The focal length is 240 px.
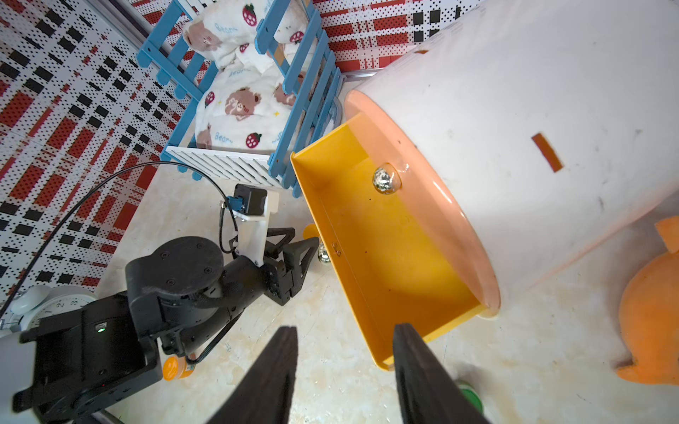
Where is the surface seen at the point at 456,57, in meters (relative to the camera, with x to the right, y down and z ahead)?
(0.079, -0.097, 0.163)

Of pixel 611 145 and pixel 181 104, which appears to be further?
pixel 181 104

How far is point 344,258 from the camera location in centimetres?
28.4

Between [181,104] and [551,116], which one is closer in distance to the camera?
[551,116]

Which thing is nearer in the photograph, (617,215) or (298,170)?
(617,215)

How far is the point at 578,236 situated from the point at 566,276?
21.8 centimetres

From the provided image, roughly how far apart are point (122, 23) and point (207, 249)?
2.337ft

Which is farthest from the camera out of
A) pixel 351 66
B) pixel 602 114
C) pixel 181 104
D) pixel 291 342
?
pixel 181 104

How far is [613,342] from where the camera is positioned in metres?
0.267

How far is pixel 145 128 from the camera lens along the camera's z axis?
674 millimetres

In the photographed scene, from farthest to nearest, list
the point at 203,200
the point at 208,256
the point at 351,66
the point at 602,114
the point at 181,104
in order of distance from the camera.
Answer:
1. the point at 181,104
2. the point at 351,66
3. the point at 203,200
4. the point at 208,256
5. the point at 602,114

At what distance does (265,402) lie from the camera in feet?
0.204

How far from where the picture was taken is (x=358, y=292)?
0.253 m

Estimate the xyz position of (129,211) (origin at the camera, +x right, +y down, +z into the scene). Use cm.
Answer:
(-58.3, 0.7, 65.1)

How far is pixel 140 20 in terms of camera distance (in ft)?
2.025

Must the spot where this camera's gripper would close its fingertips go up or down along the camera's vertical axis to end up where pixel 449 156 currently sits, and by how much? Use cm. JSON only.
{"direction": "up", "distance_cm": 7.9}

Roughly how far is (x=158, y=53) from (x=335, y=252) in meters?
0.515

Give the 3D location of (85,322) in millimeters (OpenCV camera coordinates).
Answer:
(-227, 94, 210)

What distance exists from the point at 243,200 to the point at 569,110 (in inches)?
11.75

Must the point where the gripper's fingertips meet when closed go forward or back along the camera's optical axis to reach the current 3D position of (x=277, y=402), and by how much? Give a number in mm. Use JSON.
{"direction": "back", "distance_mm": 21}

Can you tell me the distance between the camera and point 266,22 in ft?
1.091

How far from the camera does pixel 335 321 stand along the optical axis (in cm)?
36.7

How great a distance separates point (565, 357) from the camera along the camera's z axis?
0.274 m

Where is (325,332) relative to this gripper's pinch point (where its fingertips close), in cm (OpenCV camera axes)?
(-2.6, 12.7, 27.0)

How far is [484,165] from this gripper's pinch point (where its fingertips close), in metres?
0.117

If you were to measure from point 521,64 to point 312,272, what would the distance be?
0.358m

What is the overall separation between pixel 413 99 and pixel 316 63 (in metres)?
0.368
